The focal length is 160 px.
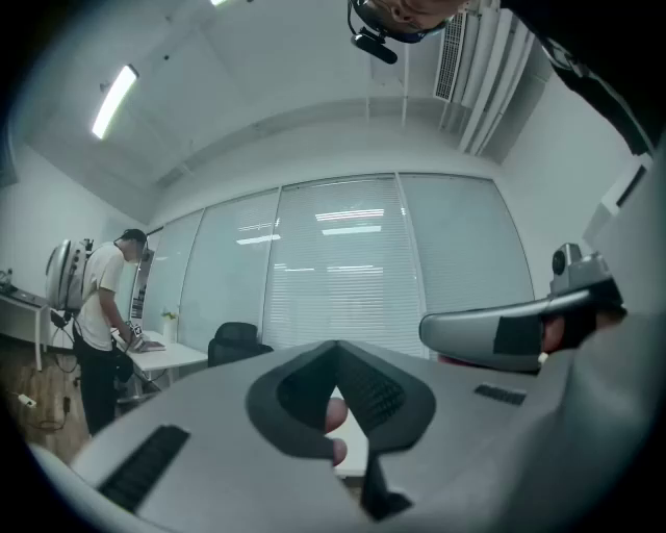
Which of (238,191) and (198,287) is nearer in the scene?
(198,287)

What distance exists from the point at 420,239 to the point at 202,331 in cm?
189.8

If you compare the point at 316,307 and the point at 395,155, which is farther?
the point at 395,155

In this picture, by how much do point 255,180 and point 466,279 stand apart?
2059mm

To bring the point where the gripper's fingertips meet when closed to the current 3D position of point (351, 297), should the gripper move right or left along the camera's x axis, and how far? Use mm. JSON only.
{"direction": "right", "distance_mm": 100}

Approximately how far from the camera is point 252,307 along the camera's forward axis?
1.06 meters

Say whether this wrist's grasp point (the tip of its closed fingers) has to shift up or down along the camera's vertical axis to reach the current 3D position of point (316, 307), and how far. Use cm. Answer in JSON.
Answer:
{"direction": "down", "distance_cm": 21.9}

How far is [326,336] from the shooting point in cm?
92.6

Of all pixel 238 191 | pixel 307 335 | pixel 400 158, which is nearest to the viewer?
pixel 307 335

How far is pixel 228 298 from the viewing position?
111.8 centimetres

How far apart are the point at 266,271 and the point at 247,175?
123.7 centimetres

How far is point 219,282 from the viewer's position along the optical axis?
1.18 metres

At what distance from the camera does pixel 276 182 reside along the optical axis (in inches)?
53.95

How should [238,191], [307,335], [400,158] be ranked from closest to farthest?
[307,335], [400,158], [238,191]

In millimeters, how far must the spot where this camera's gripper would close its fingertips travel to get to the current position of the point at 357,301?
873

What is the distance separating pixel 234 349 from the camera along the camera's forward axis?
2.820ft

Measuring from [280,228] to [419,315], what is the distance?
1185 millimetres

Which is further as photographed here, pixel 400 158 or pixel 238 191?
pixel 238 191

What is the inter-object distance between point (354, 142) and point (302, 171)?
2.059 ft

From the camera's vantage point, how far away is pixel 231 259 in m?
1.22

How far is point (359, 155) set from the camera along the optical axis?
1.29 m

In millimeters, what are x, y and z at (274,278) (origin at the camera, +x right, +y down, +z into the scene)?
(-435, 94, 1096)

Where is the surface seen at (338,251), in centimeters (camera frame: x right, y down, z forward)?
(3.2, -9.7, 107.0)

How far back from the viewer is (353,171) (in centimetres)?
123.7

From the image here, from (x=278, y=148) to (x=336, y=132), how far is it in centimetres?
70.3

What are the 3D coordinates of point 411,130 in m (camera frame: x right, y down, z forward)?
(0.846, -1.477, 1.296)

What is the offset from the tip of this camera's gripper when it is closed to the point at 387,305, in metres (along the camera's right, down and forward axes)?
(0.319, 0.192, 0.805)
